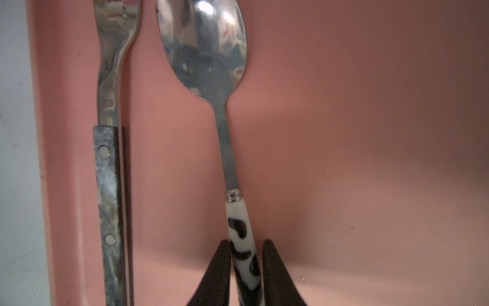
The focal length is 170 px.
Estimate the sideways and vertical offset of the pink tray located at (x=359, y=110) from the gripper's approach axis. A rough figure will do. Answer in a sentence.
The sideways and vertical offset from the gripper's axis to the pink tray located at (x=359, y=110) is 2 inches right and 3 inches up.

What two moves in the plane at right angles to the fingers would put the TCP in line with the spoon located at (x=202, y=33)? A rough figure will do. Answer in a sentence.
Shift it 1 inch to the left and 4 inches up.

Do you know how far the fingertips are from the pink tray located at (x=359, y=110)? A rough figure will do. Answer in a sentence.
It's 4 inches.

